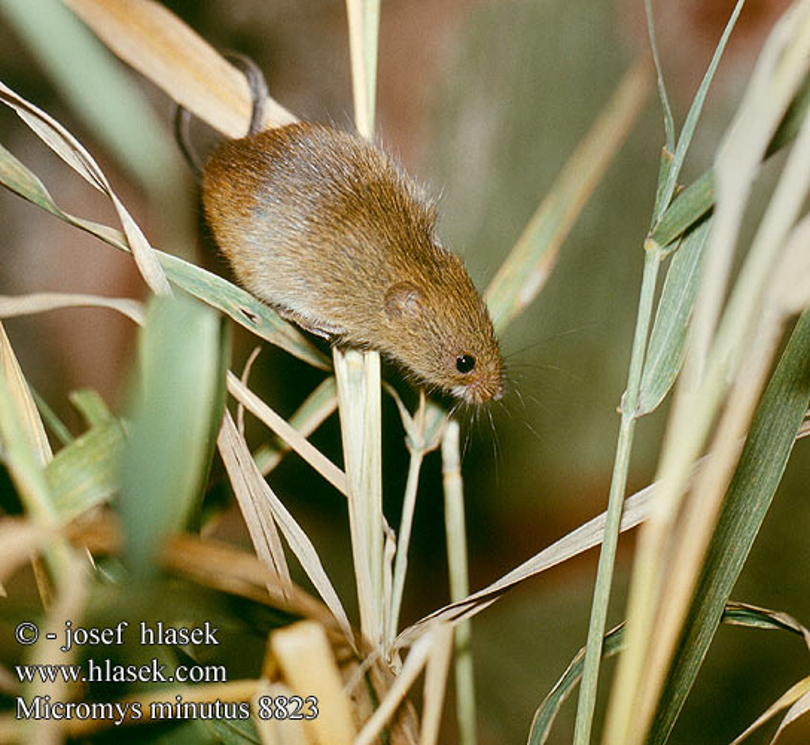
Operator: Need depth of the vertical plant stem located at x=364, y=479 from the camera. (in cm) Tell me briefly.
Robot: Roughly 17.0 centimeters from the viewpoint.
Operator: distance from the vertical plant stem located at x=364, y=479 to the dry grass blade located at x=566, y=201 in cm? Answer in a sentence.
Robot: It's about 5.1 centimeters.
